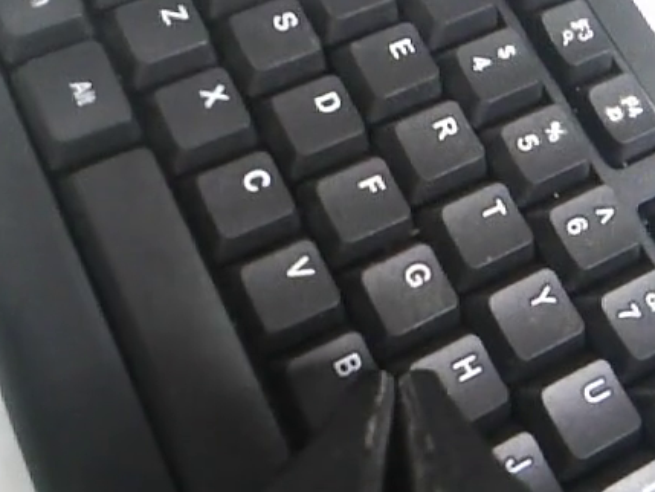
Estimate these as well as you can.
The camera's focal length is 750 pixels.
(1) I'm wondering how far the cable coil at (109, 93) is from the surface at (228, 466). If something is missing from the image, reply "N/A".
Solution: N/A
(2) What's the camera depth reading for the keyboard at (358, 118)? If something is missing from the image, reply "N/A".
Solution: Looks like 144 millimetres.
